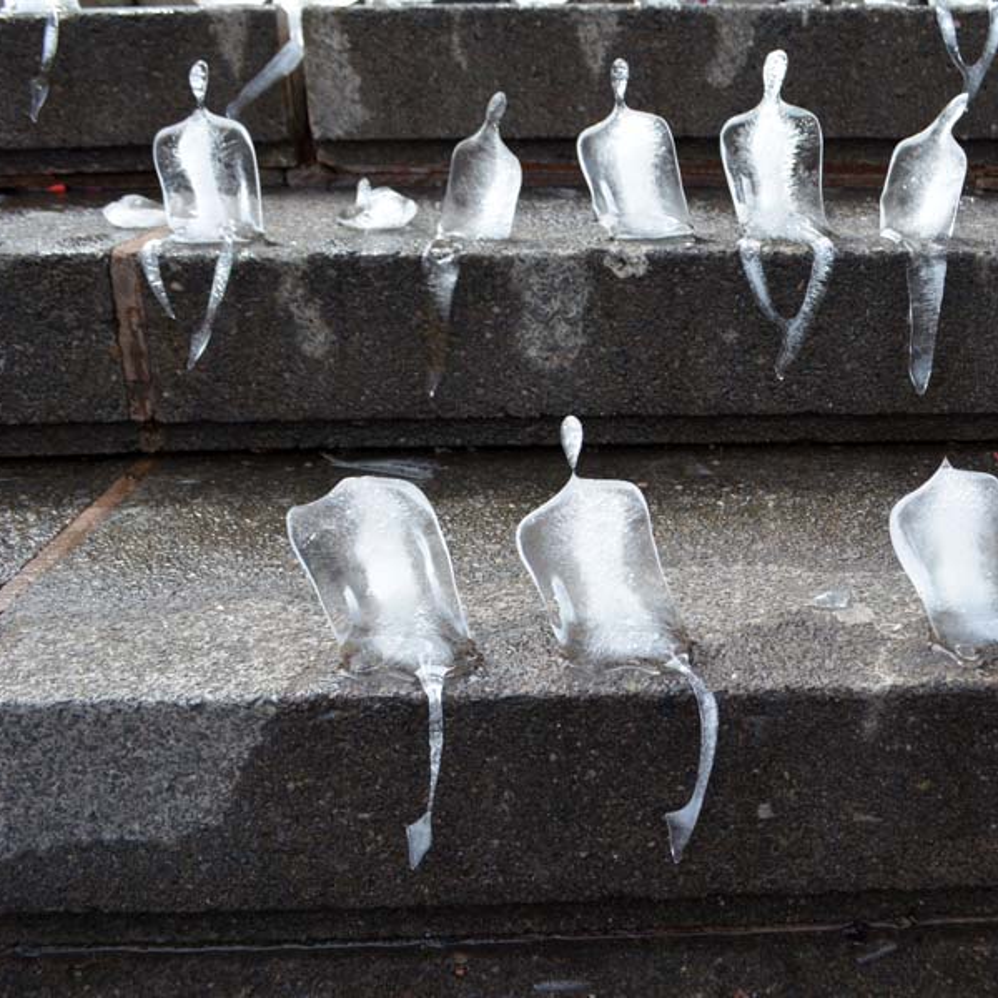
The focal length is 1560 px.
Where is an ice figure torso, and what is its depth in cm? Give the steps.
Location: (632, 170)
Edges: (612, 64), (654, 238)
Apparent size = sqrt((654 - 612)^2 + (238 - 64)^2) = 179 px
True size ≈ 13.0 cm
Distance = focal length * true size / apparent size = 1560 * 13.0 / 179 = 113.3 cm
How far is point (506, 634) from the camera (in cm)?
88.5
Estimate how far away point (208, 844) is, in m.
0.844
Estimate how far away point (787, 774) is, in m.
0.858
